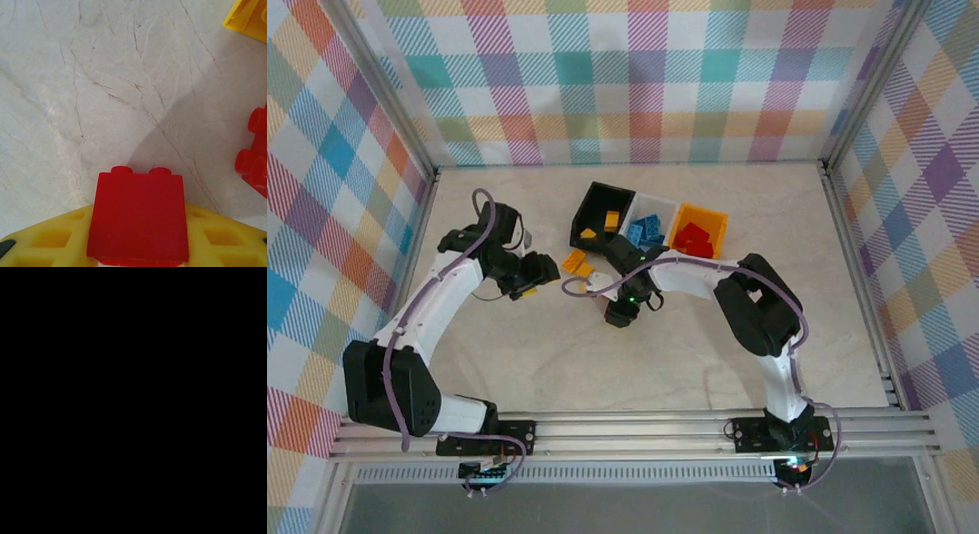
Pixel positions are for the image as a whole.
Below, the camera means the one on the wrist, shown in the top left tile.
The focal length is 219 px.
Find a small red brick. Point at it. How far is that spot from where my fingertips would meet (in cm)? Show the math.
Where the fingertips would meet: at (137, 216), depth: about 9.3 cm
Small red brick: at (138, 213), depth: about 7.1 cm
Ahead = object depth - fingertip depth = 7.1 - 9.3 = -2.2 cm
Right of the fingertips: about 0.0 cm
Down from the fingertips: about -0.9 cm
Total distance = sqrt(ahead^2 + right^2 + down^2) = sqrt((-2.2)^2 + 0.0^2 + (-0.9)^2) = 2.4 cm
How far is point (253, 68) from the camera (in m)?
0.086
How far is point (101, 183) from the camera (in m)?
0.078
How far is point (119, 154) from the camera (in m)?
0.096
